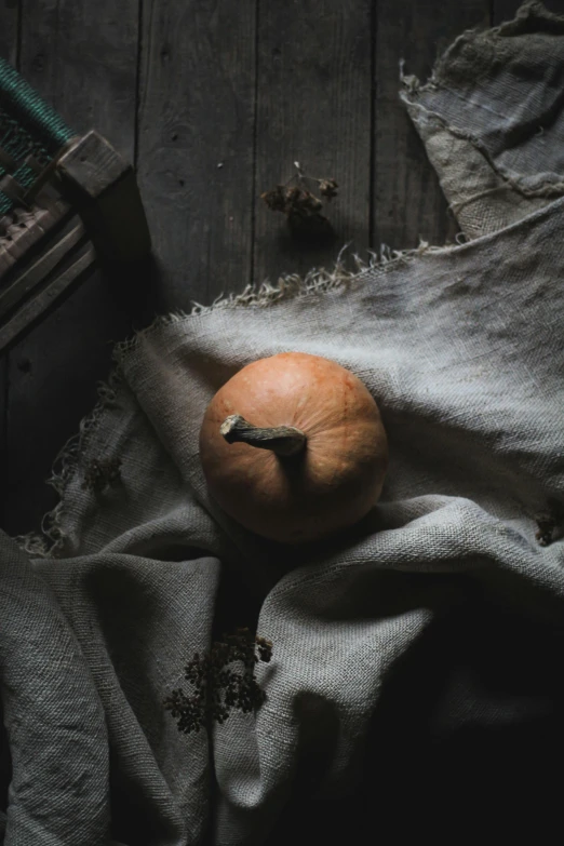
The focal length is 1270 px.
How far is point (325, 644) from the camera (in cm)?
121.5
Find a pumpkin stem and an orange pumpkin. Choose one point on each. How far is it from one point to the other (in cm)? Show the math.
Pumpkin stem: at (263, 435), depth ≈ 111.8 cm
Orange pumpkin: at (293, 447), depth ≈ 115.9 cm
Offset across the image ≈ 2.9 cm
Depth offset = 115.9 - 111.8 = 4.1 cm
Distance = sqrt(offset across the image^2 + depth offset^2) = sqrt(2.9^2 + 4.1^2) = 5.0 cm
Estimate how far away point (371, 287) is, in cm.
132.1
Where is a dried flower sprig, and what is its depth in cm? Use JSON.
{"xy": [220, 682], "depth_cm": 118.1}
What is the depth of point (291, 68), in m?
1.380
